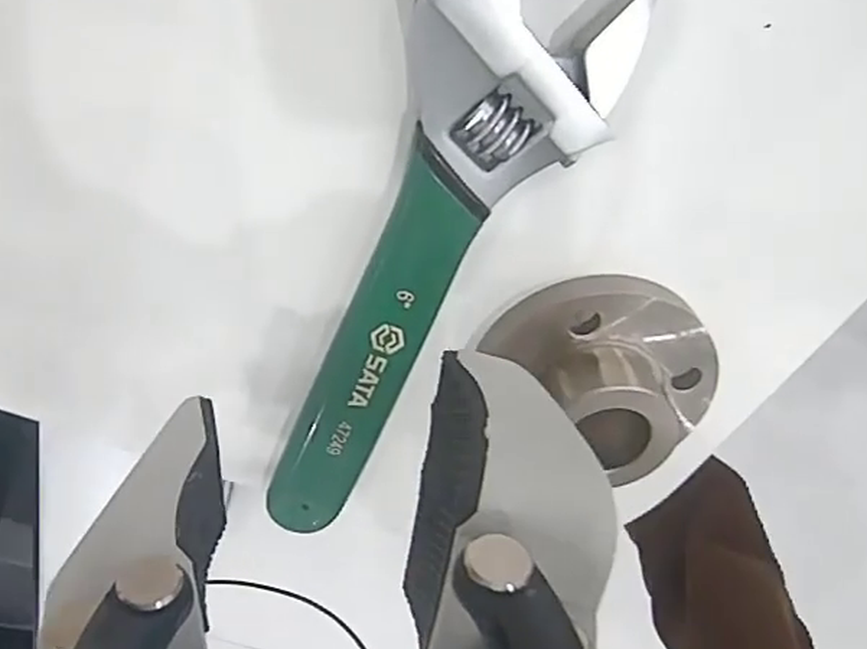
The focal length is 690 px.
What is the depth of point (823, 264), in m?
0.14
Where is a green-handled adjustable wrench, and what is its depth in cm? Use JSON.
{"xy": [508, 106], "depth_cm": 12.2}
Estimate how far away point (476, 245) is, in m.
0.15
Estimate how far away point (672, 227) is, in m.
0.14
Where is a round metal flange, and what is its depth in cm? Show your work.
Location: (618, 348)
Edge pixels: (546, 289), (687, 433)
Span in the image = √((687 − 546)² + (433 − 289)²) = 202 px
Actual span ≈ 4.5 cm
Distance = focal length × actual span / span in the image = 690 × 4.5 / 202 = 15.4 cm
